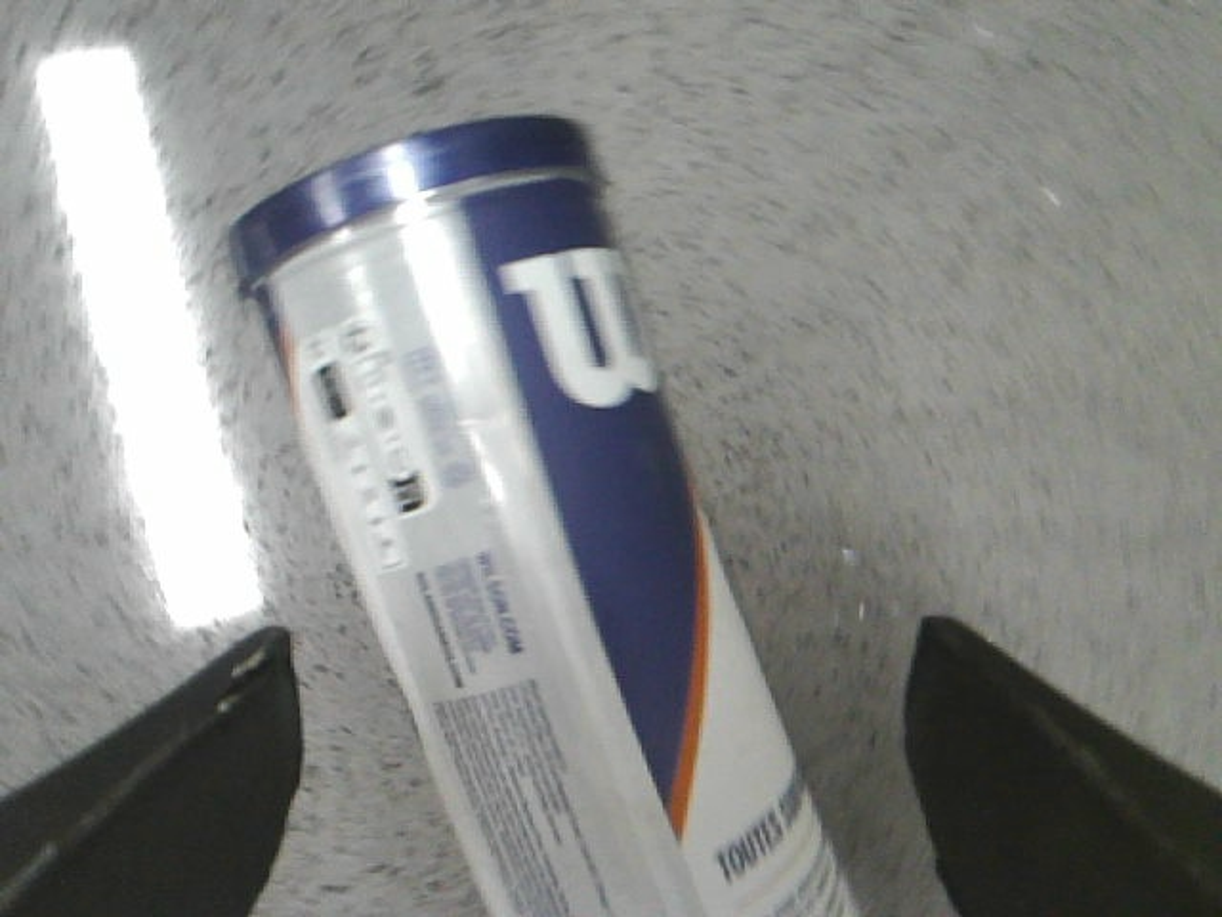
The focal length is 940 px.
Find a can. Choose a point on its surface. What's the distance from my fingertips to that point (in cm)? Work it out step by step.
Where the fingertips would meet: at (629, 694), depth ≈ 11.7 cm
Can: at (440, 281), depth ≈ 16.3 cm
Ahead = object depth - fingertip depth = 16.3 - 11.7 = 4.6 cm
Right of the fingertips ≈ -3.1 cm
Down from the fingertips ≈ -5.9 cm
Straight-line distance = sqrt(ahead^2 + right^2 + down^2) = sqrt(4.6^2 + (-3.1)^2 + (-5.9)^2) = 8.1 cm
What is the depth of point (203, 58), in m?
0.226
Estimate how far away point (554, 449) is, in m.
0.168
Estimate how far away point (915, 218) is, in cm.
26.6
